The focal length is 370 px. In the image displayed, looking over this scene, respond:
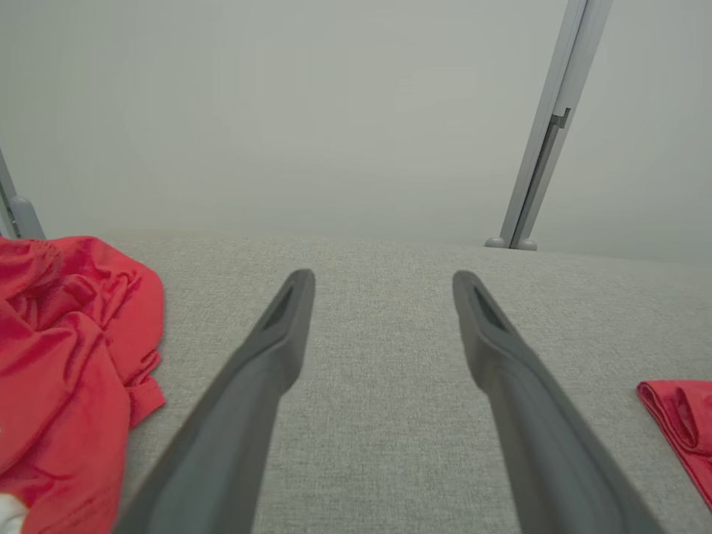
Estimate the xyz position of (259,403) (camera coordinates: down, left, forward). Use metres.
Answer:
(0.026, 0.018, 0.072)

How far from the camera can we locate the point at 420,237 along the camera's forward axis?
0.731 meters

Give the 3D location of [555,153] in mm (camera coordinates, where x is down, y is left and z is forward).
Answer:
(-208, -365, 625)

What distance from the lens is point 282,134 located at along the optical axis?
2.129 feet

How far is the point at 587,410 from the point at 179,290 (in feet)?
1.077

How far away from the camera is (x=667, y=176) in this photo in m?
0.624

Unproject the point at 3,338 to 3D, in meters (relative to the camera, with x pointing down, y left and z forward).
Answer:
(0.041, 0.203, 0.221)

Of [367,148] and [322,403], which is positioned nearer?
[322,403]

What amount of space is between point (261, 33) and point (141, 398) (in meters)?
0.563

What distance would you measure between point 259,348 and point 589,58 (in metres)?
0.705

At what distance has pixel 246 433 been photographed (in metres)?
0.066

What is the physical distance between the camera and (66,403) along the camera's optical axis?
20.1 centimetres

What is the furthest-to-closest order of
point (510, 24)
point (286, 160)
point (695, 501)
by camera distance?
point (286, 160) → point (510, 24) → point (695, 501)

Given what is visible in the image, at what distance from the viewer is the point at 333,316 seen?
11.77 inches

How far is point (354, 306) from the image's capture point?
31.0 centimetres

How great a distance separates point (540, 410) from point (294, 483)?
0.552 feet

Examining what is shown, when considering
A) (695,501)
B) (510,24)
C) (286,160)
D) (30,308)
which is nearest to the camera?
(695,501)

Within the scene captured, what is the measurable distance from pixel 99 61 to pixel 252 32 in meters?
0.262

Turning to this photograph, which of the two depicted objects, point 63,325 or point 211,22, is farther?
point 211,22

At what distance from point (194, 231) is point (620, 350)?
0.447 metres

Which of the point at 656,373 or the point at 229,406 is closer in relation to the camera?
the point at 229,406

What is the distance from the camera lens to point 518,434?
0.197 ft

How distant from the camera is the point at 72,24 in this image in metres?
0.581
